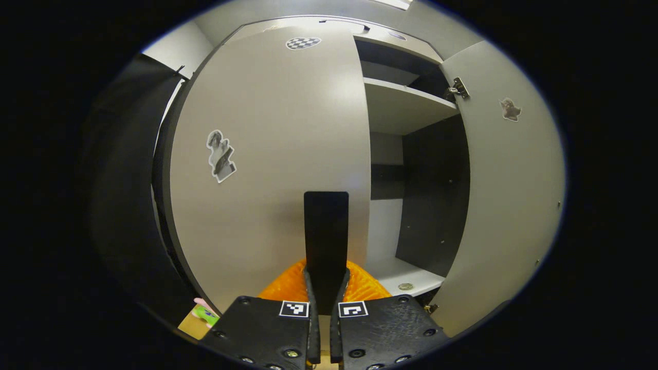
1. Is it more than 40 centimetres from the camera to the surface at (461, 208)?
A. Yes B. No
B
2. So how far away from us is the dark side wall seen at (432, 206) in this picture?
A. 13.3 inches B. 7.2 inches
A
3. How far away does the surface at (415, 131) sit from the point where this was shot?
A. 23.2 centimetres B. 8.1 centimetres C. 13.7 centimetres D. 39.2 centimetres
D
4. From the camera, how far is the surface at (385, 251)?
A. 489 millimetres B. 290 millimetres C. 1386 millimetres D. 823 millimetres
A
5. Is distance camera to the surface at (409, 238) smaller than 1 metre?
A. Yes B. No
A
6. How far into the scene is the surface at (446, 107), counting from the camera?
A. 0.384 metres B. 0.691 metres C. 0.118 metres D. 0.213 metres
D
